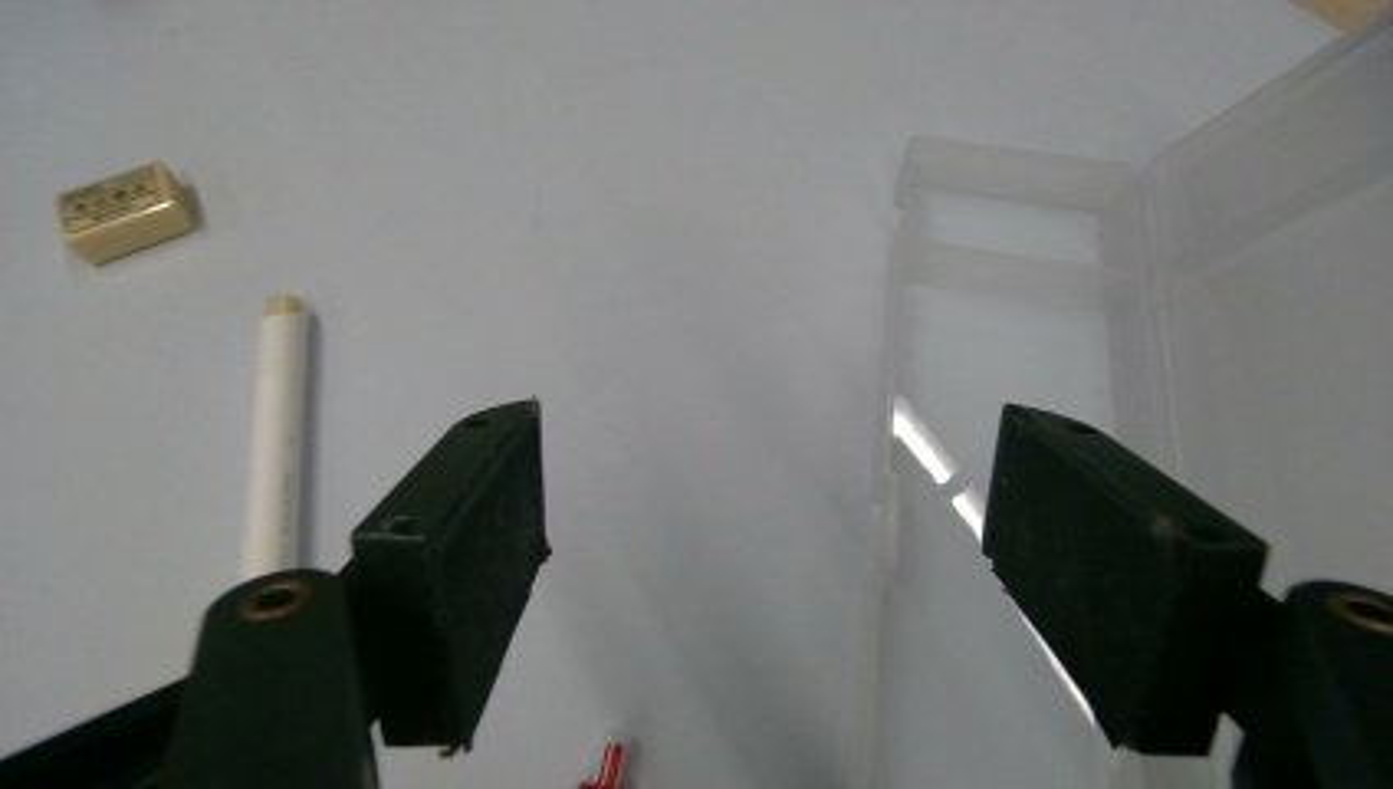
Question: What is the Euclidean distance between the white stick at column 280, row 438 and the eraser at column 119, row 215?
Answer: Roughly 10.0 centimeters in a straight line.

